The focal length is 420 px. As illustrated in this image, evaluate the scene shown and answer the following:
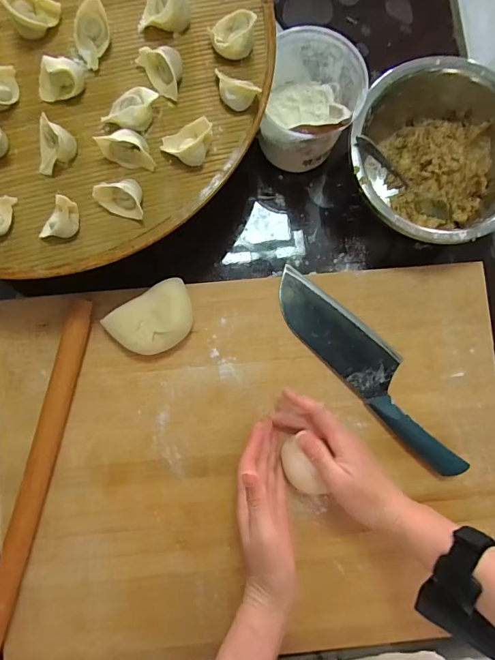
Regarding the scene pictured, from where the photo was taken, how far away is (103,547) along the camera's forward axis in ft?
1.476

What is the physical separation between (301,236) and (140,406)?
0.276 meters

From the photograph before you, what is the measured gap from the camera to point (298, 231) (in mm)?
519

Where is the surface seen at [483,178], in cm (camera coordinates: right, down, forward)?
(27.7, -17.8, 49.7)

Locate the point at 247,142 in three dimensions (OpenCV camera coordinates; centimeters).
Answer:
(0.0, -17.4, 39.4)

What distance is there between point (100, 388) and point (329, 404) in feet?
0.839

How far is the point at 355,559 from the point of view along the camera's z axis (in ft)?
1.526

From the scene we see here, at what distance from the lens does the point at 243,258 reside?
51.2cm

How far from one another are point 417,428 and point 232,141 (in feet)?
1.163

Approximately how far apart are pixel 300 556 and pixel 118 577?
0.196 metres

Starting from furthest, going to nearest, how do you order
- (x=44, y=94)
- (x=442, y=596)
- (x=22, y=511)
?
(x=22, y=511)
(x=44, y=94)
(x=442, y=596)

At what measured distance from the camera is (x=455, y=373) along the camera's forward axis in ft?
1.604

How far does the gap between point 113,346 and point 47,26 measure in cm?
30.9

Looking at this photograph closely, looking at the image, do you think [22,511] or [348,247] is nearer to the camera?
[22,511]

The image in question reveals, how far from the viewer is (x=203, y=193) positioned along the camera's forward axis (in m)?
0.387

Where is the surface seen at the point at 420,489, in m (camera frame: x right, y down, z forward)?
(0.196, 0.180, 0.479)

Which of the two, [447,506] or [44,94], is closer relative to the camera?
[44,94]

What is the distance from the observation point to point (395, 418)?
0.468 metres

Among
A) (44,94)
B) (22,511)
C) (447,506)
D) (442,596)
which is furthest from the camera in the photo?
(447,506)

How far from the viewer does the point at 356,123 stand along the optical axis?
0.441m

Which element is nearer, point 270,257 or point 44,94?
point 44,94

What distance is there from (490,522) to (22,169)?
0.614m

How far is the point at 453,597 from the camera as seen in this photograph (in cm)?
34.2
